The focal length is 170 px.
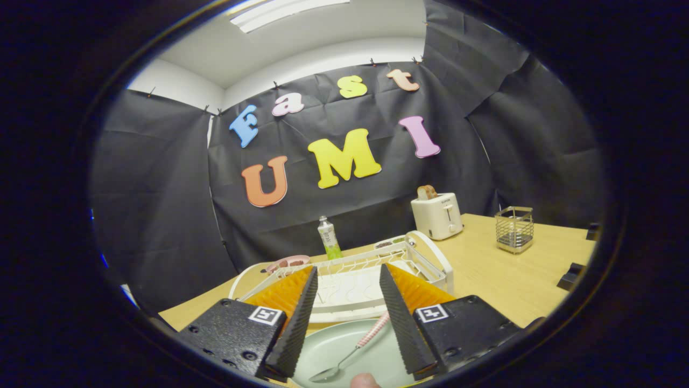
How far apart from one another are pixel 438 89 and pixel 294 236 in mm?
1457

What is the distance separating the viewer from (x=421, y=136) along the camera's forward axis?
0.885 m

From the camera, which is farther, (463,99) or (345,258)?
(463,99)

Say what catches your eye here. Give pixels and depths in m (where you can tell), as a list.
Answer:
- white dish rack (425, 253)
- small bottle (329, 237): 0.622 m
- wire basket (514, 229)
- white toaster (437, 214): 0.537 m
- pale green plate (334, 345)

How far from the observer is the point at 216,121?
0.956 m

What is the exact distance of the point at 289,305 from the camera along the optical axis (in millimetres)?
81

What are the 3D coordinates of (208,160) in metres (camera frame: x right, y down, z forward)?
(-1.045, -0.320, 0.923)

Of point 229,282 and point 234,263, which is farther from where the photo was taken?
point 234,263

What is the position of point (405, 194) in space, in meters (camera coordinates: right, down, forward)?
(0.295, -0.023, 0.883)

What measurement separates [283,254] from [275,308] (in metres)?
0.942

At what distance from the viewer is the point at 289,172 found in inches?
36.11

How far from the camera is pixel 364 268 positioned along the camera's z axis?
1.585 feet

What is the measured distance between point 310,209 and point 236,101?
1.307 m

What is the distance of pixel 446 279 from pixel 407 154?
0.808 metres

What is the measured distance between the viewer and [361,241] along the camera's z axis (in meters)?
0.883

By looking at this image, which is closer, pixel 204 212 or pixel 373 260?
pixel 373 260

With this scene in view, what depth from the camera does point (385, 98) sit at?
897 millimetres

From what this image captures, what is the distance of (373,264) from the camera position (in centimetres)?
49.9
